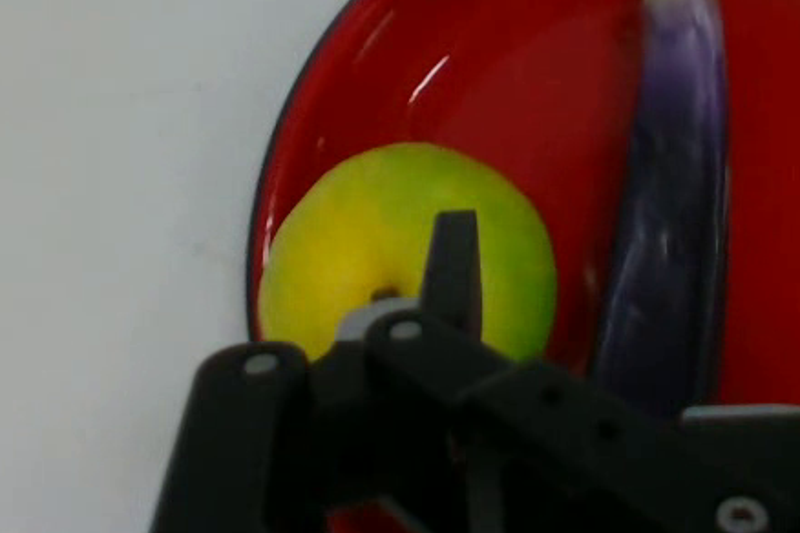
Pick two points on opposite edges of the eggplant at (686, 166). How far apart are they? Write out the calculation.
Physical span ≈ 3.0 cm
Edges: (627, 159), (725, 172)
Span in the image = √((725 − 627)² + (172 − 159)²) = 99 px
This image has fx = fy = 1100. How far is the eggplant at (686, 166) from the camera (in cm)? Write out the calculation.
Depth = focal length × physical span ÷ span in the image = 1100 × 3.0 ÷ 99 = 33.3 cm
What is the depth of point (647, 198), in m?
0.33
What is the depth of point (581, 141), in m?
0.36
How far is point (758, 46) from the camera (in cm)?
35.9
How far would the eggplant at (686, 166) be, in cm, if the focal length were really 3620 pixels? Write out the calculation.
Depth = focal length × physical span ÷ span in the image = 3620 × 3.0 ÷ 99 = 109.7 cm
